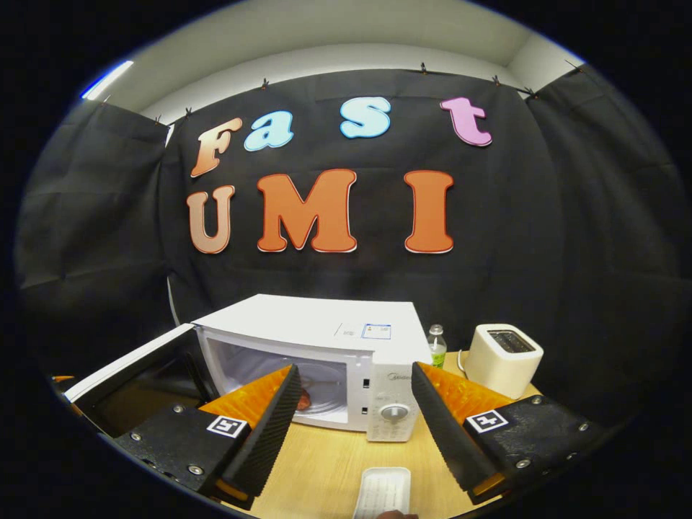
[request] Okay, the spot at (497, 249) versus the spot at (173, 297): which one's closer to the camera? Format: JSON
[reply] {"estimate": "spot at (497, 249)"}
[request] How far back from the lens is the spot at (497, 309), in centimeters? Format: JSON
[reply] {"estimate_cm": 66.0}
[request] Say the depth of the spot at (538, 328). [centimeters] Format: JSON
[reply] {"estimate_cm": 62.2}
